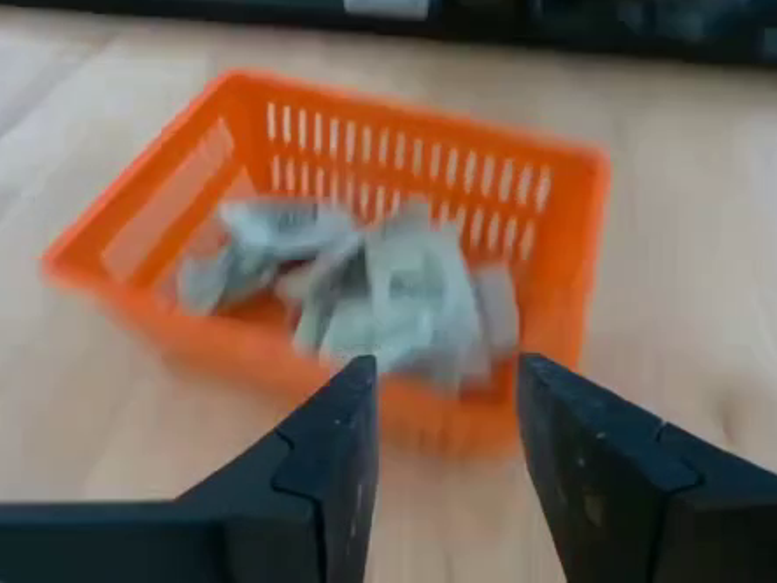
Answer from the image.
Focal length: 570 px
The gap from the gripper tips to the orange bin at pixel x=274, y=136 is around 0.16m.
